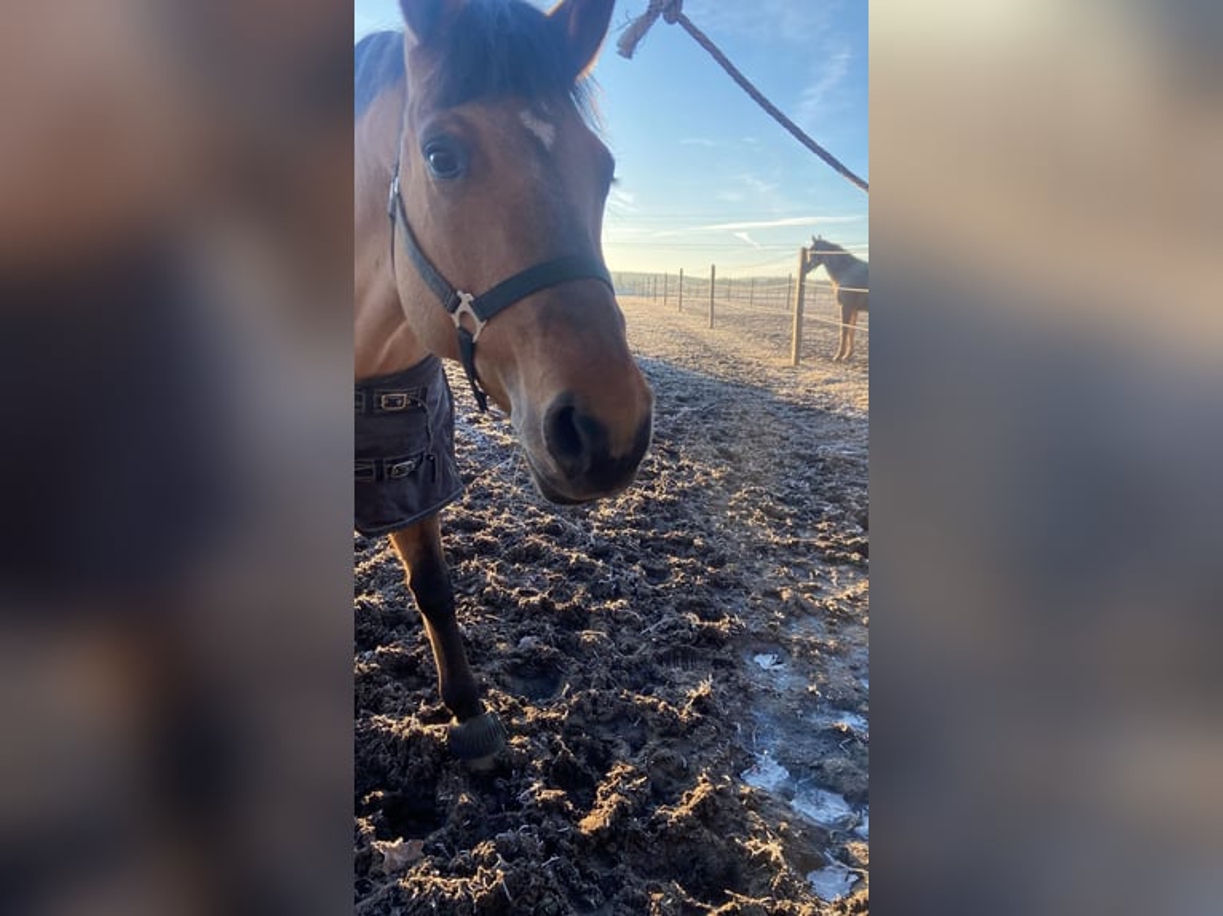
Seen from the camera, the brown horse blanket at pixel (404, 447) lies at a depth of 1.97 meters.
